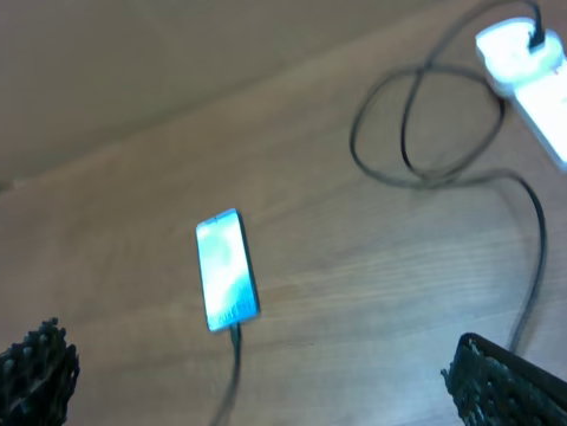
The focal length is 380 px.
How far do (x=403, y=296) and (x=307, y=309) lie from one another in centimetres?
11.0

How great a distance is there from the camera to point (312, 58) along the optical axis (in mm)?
637

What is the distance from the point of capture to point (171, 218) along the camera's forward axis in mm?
614

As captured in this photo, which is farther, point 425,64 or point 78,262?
point 78,262

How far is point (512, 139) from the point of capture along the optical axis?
440 mm

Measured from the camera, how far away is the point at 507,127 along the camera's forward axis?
1.471 ft

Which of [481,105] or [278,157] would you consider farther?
[278,157]

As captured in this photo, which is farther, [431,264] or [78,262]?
[78,262]

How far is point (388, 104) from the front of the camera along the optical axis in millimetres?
532

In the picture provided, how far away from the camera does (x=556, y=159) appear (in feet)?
1.321

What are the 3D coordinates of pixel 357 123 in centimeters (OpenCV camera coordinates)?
(10.3, -12.5, 54.0)

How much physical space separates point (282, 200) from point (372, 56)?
0.263 meters

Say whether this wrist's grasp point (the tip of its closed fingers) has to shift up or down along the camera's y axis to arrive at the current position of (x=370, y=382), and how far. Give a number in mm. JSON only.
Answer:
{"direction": "down", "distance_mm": 138}

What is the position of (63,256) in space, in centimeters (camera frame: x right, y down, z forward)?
(-40.9, 8.0, 69.3)

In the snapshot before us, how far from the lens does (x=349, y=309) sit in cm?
43.4

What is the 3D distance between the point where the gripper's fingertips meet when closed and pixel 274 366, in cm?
37.3

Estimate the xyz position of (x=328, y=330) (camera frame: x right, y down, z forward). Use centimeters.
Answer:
(5.1, 13.2, 43.2)

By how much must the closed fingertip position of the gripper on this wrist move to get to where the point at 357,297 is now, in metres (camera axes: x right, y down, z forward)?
(0.087, 0.061, 0.341)

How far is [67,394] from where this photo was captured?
0.290ft

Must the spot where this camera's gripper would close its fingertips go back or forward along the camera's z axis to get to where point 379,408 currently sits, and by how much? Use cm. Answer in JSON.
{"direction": "forward", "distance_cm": 28.5}

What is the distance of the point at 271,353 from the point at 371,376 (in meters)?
0.118

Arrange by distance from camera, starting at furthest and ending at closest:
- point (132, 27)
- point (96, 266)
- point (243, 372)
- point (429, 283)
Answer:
1. point (96, 266)
2. point (132, 27)
3. point (243, 372)
4. point (429, 283)

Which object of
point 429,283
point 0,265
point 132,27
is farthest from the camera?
point 0,265

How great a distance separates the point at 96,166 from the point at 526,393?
830 millimetres

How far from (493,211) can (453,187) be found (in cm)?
5.0

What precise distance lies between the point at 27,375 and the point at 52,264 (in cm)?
73.4

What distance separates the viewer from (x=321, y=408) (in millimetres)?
401
